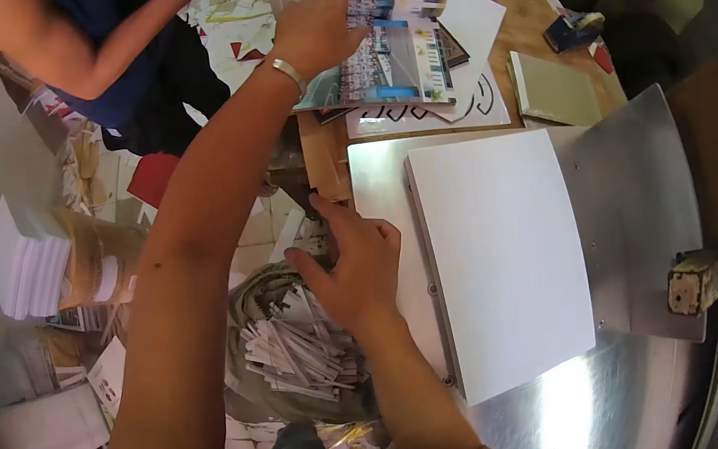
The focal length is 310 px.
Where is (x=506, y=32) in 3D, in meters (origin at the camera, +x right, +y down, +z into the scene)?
(0.293, -0.383, 0.470)

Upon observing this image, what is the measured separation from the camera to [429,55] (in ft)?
1.463

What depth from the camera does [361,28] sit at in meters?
0.330

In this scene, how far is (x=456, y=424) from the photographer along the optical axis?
0.276 meters

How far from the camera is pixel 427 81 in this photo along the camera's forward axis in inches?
17.23

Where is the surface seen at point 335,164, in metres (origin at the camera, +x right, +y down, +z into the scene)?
(-0.037, -0.093, 0.472)

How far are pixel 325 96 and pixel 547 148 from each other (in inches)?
12.99

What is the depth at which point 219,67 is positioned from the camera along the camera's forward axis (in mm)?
1242

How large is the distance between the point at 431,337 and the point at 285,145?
0.383 metres

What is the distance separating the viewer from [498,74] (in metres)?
0.464

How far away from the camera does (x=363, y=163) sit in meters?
0.387

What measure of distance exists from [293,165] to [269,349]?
470mm

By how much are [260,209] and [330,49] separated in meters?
0.919

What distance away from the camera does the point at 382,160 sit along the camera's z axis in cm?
38.9

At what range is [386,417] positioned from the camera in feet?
0.962

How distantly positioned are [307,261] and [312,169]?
0.200m

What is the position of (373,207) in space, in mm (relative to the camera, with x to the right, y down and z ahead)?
(19, -21, 386)

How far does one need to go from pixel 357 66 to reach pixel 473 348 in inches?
17.16
